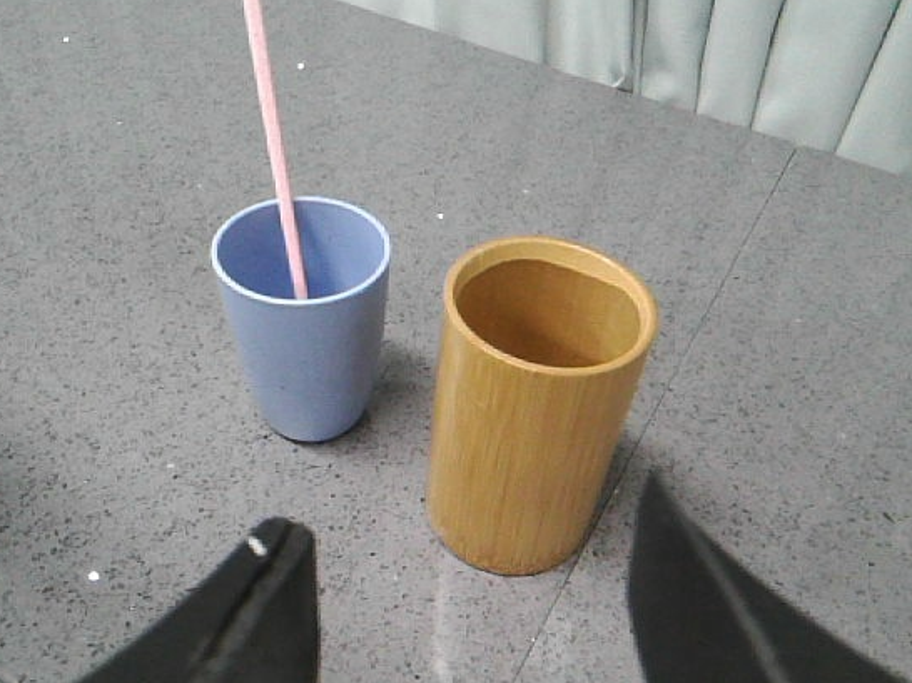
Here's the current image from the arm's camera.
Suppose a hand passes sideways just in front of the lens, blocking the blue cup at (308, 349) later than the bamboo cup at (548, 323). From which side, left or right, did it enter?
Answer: right
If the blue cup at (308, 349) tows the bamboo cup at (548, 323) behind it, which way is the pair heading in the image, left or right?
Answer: left
